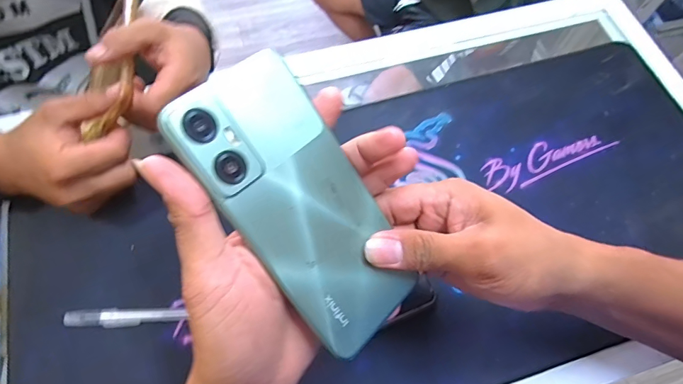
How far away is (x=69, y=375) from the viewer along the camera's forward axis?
1.079 feet

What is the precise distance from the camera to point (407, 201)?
0.252 m

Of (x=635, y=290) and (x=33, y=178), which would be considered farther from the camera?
(x=33, y=178)

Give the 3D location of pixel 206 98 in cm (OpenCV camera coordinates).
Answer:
(-6.5, -4.5, 20.0)

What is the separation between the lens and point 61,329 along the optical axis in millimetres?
340

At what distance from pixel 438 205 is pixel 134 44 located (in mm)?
287

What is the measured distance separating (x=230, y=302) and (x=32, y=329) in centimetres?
25.9

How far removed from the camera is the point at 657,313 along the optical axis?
258 millimetres

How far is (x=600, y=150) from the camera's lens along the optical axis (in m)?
0.428

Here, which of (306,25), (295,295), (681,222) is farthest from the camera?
(306,25)

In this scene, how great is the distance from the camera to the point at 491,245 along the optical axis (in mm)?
223

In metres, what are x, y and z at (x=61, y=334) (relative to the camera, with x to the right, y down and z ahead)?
(-0.230, 0.117, 0.339)

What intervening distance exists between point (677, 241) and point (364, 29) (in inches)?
45.35

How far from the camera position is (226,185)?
0.654 feet

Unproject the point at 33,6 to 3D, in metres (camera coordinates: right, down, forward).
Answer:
(-0.345, -0.208, 0.463)

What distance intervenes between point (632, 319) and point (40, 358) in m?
0.439

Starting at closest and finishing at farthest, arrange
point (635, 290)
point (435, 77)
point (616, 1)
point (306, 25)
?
point (635, 290)
point (616, 1)
point (435, 77)
point (306, 25)

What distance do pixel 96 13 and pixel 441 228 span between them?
504 mm

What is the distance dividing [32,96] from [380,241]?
0.560 m

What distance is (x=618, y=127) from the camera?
44.2cm

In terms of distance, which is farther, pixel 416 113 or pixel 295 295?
pixel 416 113

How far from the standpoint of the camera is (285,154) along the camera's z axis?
0.715 feet

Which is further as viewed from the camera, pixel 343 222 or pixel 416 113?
pixel 416 113
